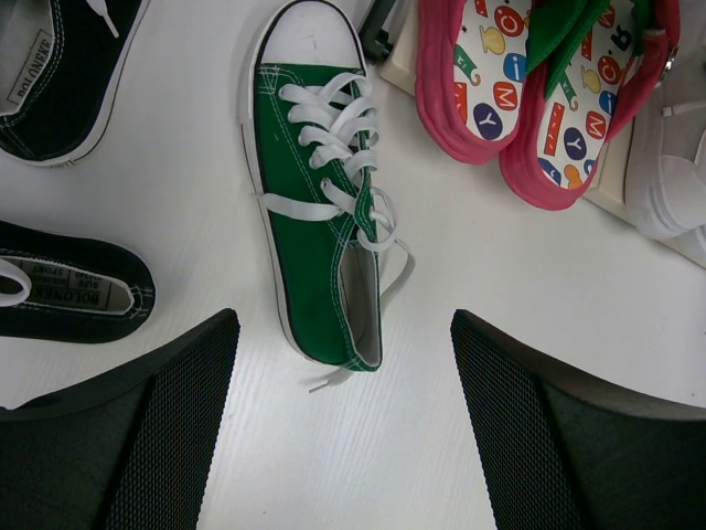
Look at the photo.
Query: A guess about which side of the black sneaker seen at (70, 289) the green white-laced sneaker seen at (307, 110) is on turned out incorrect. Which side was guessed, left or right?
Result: left
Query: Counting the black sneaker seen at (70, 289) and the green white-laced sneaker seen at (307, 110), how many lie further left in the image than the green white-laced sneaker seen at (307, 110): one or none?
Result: one
